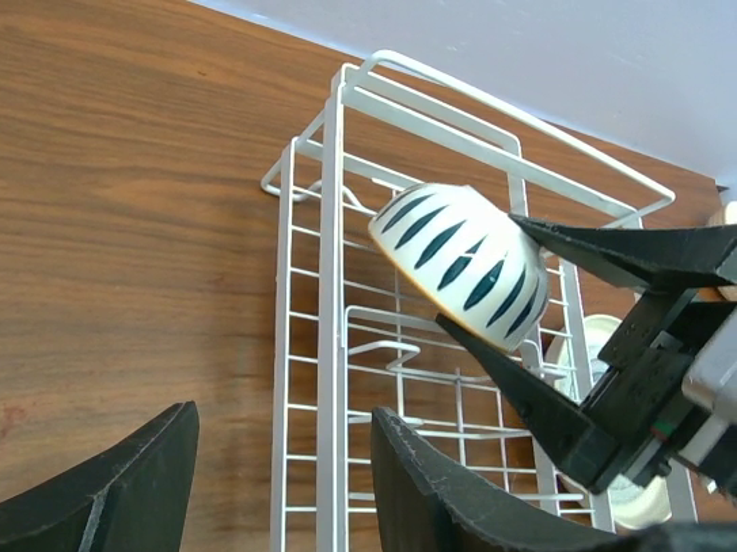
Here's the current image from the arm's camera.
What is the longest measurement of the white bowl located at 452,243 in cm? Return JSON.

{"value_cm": 10}

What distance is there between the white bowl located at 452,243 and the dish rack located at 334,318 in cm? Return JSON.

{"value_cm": 7}

